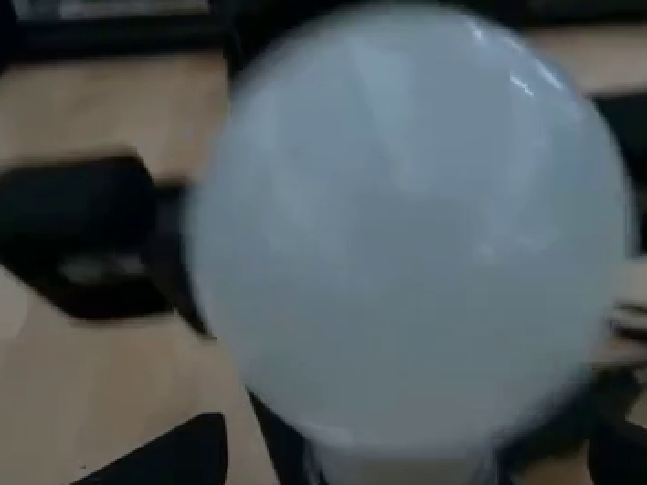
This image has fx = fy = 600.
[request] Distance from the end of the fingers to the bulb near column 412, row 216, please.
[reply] 53 mm.
